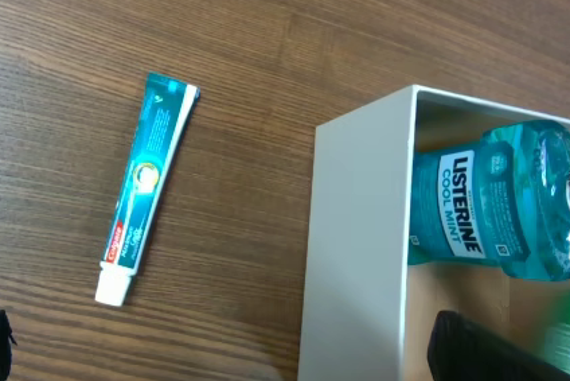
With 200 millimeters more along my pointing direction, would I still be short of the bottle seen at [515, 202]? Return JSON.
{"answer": false}
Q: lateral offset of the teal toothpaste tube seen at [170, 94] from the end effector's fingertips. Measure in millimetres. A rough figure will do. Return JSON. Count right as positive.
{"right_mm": -33}
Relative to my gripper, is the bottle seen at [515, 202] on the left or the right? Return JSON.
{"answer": "right"}
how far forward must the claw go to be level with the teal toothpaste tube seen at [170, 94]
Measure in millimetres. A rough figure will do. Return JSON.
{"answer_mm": 201}
